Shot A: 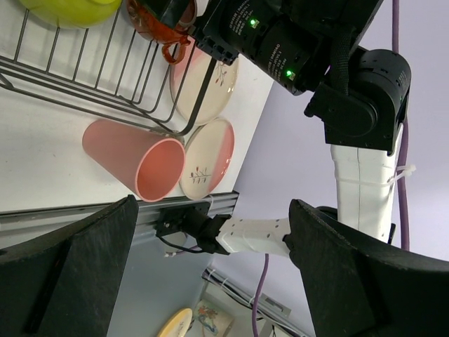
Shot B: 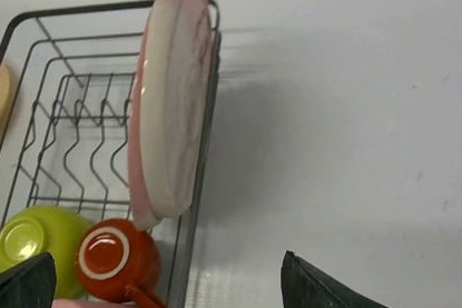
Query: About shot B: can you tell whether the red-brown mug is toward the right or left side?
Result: Left.
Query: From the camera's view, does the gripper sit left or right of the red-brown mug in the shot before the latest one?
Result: Right.
